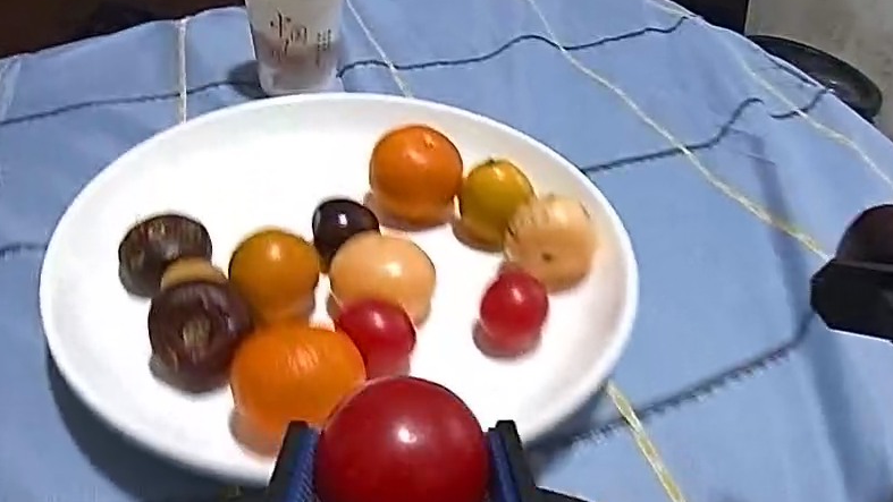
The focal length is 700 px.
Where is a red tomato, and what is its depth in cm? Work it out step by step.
Pixel: (398, 458)
Edges: (316, 462), (488, 462)
Size in the image = 488 - 316 = 172 px
Real size ~ 2.7 cm
Depth = focal length * real size / size in the image = 700 * 2.7 / 172 = 11.0 cm
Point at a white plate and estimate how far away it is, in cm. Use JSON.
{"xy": [247, 167], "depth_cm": 36.6}
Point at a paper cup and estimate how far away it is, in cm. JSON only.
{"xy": [292, 3], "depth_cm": 40.8}
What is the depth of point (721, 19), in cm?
154.5
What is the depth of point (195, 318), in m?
0.254
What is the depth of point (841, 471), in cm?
24.2
